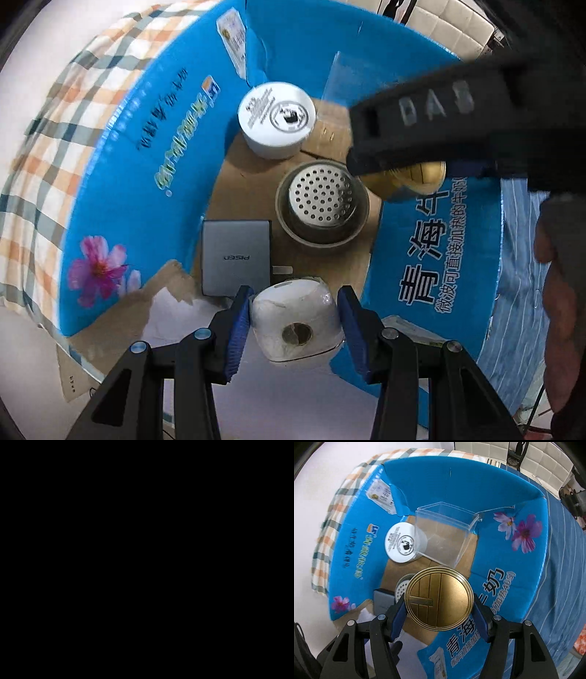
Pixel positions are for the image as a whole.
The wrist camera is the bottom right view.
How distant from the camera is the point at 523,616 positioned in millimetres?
70

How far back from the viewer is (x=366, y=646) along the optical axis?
0.144 metres

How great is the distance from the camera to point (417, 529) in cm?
16.7

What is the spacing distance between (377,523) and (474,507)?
17.0cm

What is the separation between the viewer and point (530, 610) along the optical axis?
0.221ft

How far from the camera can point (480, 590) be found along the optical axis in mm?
151

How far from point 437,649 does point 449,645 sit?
46 mm

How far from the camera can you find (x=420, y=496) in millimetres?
167

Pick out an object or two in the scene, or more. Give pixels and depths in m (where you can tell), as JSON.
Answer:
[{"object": "round gold tin", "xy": [439, 598], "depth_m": 0.097}, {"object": "clear plastic box", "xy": [445, 533]}, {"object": "blue striped cover", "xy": [564, 569]}]

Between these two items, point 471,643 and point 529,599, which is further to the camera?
point 471,643

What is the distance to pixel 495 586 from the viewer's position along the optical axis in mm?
125

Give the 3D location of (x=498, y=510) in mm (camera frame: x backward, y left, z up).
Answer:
(-127, -83, 77)

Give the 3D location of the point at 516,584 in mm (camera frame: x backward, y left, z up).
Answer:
(-93, -78, -19)

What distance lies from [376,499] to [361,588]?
0.587 feet

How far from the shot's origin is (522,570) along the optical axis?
9.0 cm

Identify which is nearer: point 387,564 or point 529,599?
point 529,599

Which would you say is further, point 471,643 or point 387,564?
point 387,564

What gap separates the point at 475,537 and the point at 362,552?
208 millimetres
